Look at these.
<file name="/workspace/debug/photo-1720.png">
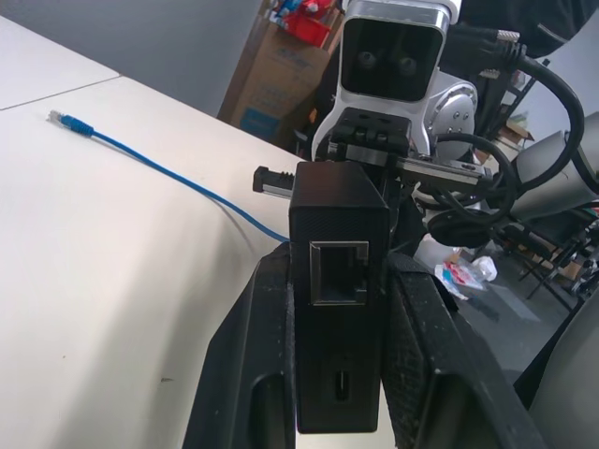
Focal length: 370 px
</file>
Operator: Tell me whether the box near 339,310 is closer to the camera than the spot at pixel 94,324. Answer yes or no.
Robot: yes
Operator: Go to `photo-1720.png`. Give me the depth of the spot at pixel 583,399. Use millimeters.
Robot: approximately 278 mm
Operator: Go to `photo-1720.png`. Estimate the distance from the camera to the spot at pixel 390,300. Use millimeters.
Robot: approximately 78 mm
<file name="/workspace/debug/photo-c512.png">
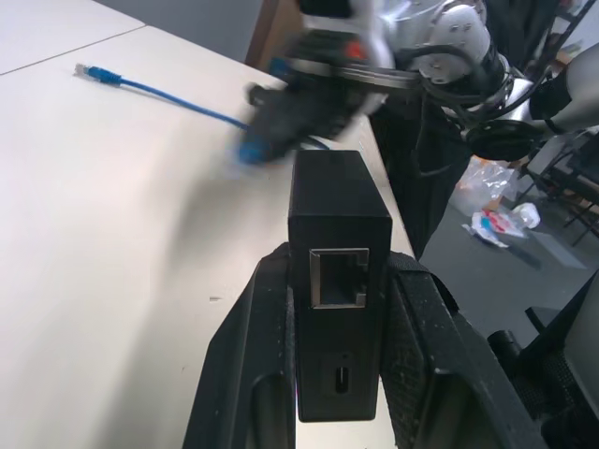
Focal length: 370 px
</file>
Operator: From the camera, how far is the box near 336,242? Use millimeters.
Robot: approximately 73 mm
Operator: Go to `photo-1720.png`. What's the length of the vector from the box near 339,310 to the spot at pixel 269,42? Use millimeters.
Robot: approximately 1103 mm
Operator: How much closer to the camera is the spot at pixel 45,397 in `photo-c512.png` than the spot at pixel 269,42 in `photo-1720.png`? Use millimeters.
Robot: 890 mm
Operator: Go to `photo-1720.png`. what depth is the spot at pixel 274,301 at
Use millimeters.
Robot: approximately 72 mm
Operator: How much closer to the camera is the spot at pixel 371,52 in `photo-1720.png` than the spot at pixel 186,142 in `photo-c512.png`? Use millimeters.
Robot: 181 mm
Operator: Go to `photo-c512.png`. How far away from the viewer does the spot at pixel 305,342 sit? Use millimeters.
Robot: approximately 80 mm
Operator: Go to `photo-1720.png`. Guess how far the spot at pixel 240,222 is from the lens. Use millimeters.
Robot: approximately 360 mm
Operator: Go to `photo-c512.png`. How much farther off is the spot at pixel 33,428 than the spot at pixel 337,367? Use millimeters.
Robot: approximately 56 mm
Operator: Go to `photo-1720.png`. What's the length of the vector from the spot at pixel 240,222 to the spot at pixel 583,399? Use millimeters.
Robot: approximately 316 mm
